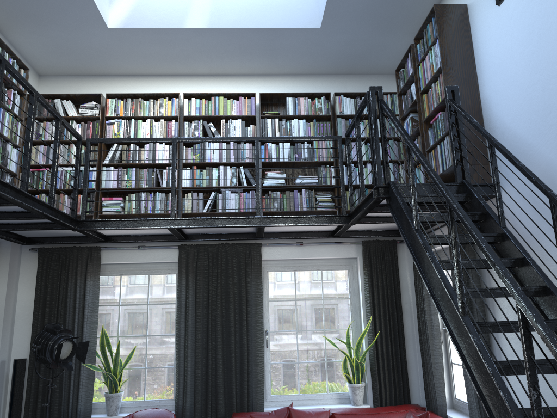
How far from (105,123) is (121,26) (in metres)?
1.15

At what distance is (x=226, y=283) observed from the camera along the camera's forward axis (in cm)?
536

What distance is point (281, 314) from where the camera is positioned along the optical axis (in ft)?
18.2

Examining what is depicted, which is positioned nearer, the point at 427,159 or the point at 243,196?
the point at 427,159

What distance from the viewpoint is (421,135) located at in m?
4.54

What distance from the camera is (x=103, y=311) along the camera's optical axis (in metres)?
5.46

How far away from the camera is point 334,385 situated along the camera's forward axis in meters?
5.38

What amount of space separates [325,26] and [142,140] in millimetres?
2243

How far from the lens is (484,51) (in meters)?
3.87

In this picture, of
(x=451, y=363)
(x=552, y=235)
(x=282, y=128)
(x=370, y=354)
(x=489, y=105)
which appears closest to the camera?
(x=552, y=235)

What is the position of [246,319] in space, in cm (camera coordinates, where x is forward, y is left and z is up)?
(525, 35, -141)

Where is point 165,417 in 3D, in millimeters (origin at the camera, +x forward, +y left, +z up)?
(4653, 1095, -2200)

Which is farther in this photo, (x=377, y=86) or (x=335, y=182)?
(x=335, y=182)

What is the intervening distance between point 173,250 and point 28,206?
7.03ft

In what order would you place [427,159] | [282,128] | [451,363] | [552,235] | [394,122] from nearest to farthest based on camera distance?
[552,235] < [394,122] < [427,159] < [451,363] < [282,128]

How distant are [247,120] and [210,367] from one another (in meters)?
2.82

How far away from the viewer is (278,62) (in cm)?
581

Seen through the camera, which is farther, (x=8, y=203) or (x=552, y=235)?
(x=8, y=203)

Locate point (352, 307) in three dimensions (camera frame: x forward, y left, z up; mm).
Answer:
(5573, -852, -1365)

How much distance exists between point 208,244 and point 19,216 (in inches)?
78.9

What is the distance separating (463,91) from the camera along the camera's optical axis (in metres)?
3.96

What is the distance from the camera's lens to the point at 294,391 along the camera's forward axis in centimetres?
535

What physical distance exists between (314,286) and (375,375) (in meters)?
1.16
